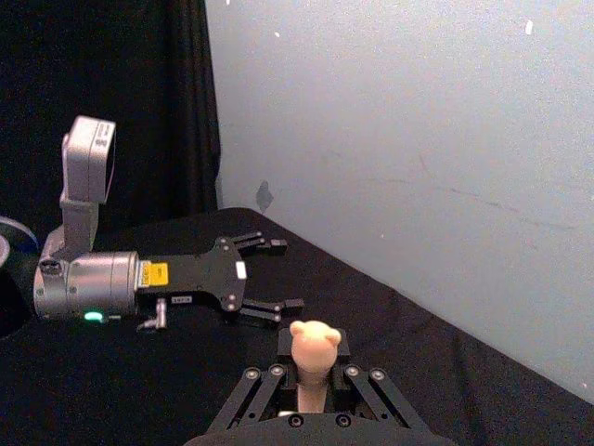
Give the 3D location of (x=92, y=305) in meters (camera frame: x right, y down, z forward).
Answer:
(-0.167, 0.068, 0.299)

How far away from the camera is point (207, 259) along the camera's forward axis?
1.149ft

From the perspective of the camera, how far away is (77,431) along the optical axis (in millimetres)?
331

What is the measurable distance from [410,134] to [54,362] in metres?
0.513

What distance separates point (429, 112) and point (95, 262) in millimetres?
411

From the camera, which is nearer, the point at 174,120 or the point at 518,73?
the point at 518,73

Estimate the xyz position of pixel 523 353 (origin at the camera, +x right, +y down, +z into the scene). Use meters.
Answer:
(0.274, 0.156, 0.433)

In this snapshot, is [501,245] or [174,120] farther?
[174,120]

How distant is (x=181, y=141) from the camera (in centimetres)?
89.9

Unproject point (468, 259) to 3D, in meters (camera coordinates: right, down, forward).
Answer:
(0.221, 0.047, 0.465)

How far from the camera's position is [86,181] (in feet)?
0.729

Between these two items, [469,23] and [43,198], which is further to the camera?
[43,198]

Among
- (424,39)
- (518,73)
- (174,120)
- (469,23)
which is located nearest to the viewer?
(518,73)

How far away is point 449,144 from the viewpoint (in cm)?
45.0

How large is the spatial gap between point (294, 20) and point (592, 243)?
533 mm

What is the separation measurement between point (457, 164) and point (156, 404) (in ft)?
1.413

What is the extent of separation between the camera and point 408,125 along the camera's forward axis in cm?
48.9

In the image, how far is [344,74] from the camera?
1.824 feet

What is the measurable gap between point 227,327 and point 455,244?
1.034ft

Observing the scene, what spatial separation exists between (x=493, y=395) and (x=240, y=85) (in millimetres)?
711

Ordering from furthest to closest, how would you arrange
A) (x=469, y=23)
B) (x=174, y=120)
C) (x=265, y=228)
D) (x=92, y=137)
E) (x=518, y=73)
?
(x=174, y=120), (x=265, y=228), (x=469, y=23), (x=518, y=73), (x=92, y=137)

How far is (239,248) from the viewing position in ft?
1.233

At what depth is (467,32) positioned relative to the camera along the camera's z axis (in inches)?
15.85
